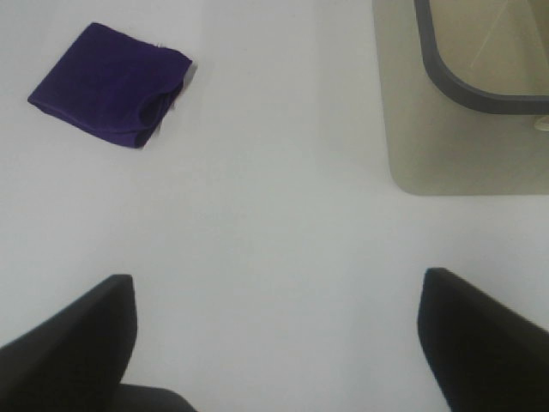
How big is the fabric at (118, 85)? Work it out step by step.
Real size ≈ 16.0 cm
Opposite edges: (61, 58), (168, 108)
Size in the image = √((168 - 61)² + (108 - 58)²) = 118 px
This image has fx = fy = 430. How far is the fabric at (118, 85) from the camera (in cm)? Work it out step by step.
Depth = focal length × real size / size in the image = 430 × 16.0 / 118 = 58.3 cm
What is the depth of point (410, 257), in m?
0.461
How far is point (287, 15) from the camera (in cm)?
59.5
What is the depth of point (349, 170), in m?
0.505
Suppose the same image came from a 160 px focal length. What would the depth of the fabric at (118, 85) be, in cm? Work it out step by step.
Depth = focal length × real size / size in the image = 160 × 16.0 / 118 = 21.7 cm
